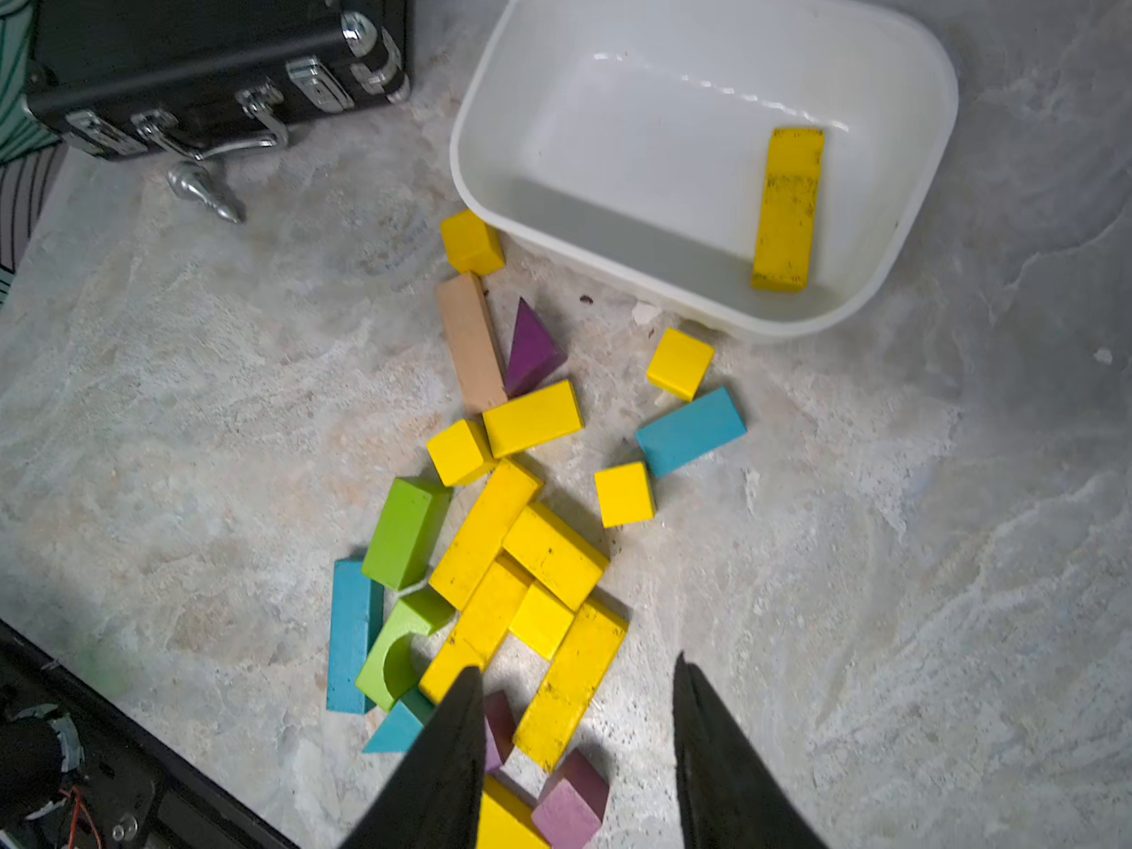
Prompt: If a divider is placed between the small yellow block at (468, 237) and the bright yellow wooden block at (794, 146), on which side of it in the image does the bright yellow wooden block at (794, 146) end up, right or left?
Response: right

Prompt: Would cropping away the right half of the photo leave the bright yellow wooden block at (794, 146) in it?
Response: no

